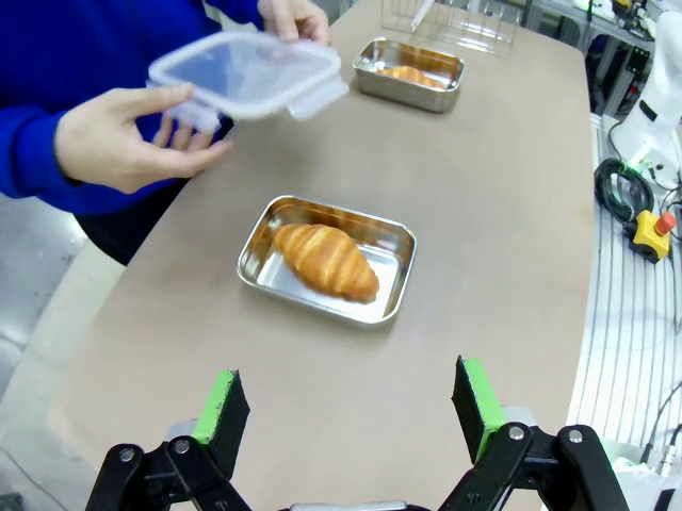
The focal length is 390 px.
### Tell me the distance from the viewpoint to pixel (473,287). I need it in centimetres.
Depth: 45.9cm.

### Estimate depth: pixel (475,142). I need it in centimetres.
Maybe 58.2cm.

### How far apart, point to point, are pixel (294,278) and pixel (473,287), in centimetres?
It comes to 22.1cm.

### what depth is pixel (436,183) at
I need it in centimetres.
Roughly 53.8cm.

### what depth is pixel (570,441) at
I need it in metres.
I'd estimate 0.083m.

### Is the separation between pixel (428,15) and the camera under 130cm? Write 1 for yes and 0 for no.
1

